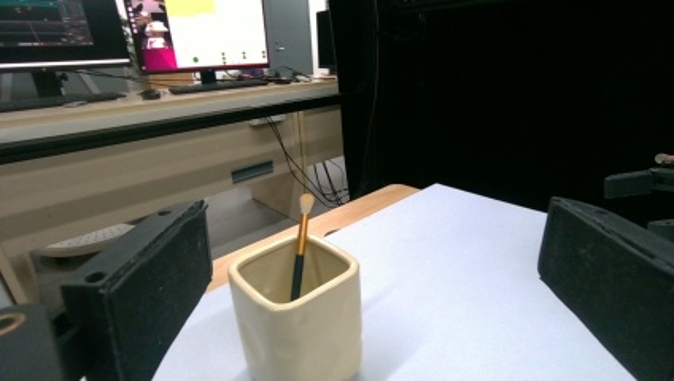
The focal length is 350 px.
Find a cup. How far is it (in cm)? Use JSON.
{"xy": [298, 323], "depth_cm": 22.3}
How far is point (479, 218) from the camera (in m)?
0.545
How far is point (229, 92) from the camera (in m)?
1.431
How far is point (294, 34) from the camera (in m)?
3.782
